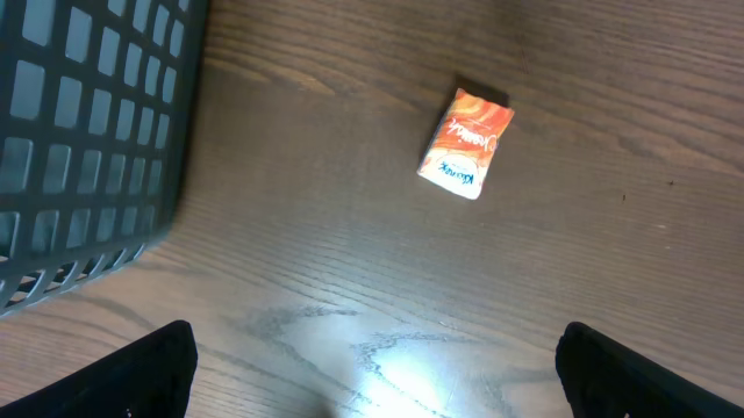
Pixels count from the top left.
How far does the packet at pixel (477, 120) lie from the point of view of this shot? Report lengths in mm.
Estimated at 284 mm.
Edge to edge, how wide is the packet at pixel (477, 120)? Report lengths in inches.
Maybe 1.8 in.
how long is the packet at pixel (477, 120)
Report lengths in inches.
2.9 in end to end.
